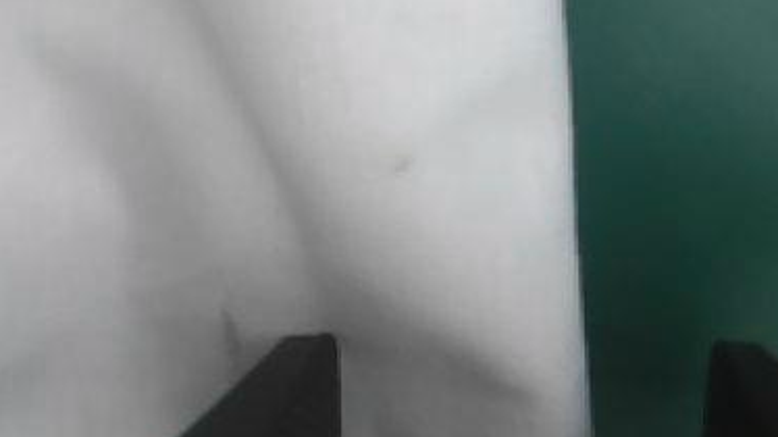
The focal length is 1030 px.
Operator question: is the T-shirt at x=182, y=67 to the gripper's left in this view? Yes
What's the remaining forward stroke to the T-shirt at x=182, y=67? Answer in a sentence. The forward offset of the T-shirt at x=182, y=67 from the gripper's fingertips along the gripper's axis is 1.7 cm.
